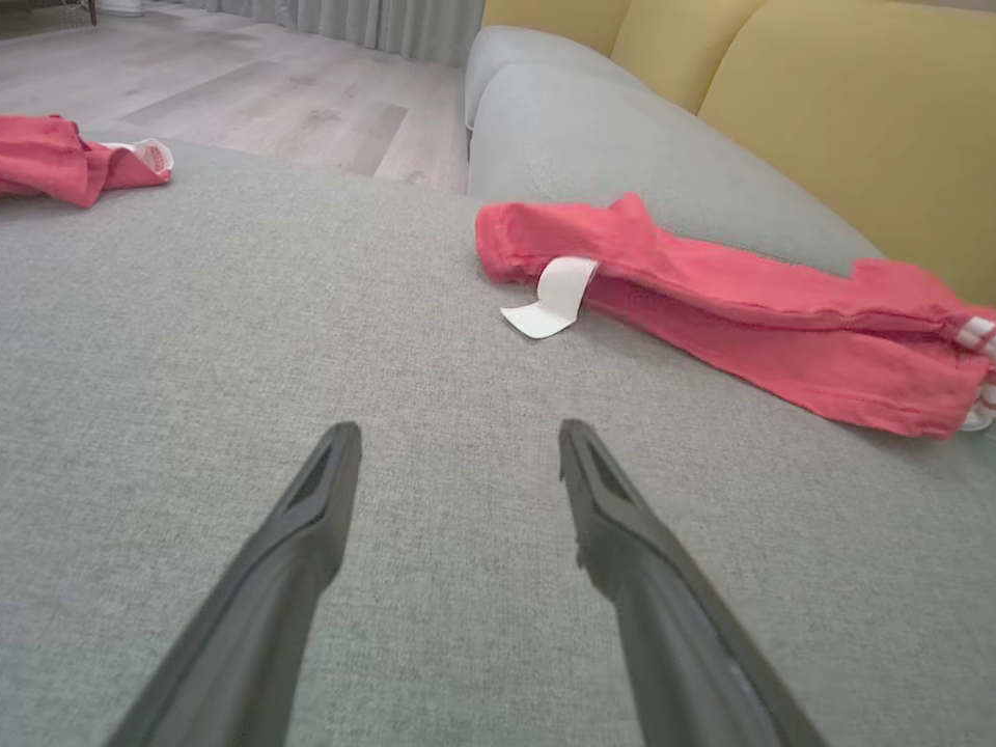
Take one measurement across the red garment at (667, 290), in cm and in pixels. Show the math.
Actual size ≈ 25.2 cm
Edges: (478, 242), (987, 371)
Size in the image = √((987 - 478)² + (371 - 242)²) = 525 px
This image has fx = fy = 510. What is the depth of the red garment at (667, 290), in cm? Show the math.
Distance = focal length · actual size / size in the image = 510 · 25.2 / 525 = 24.5 cm
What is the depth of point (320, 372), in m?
0.200
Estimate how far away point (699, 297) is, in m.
0.242
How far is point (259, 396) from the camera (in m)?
0.185
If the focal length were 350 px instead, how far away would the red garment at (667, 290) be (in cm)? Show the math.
Distance = focal length · actual size / size in the image = 350 · 25.2 / 525 = 16.8 cm
